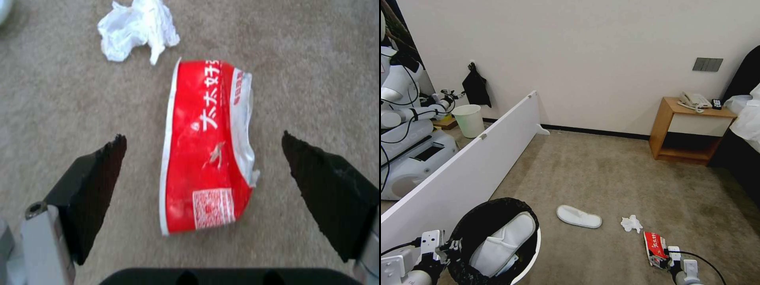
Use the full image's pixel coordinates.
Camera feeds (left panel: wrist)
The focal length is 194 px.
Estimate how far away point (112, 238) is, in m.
0.191
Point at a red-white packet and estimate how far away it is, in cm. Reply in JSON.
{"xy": [207, 146], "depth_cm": 20.4}
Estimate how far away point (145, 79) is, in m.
0.257
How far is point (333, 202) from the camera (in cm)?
8.6
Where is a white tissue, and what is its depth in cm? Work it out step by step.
Position in the image: (136, 29)
Opposite edges: (99, 32), (177, 32)
Size in pixels = 177 − 99 = 78 px
Actual size ≈ 10.8 cm
Distance = focal length × actual size ÷ size in pixels = 194 × 10.8 ÷ 78 = 26.9 cm
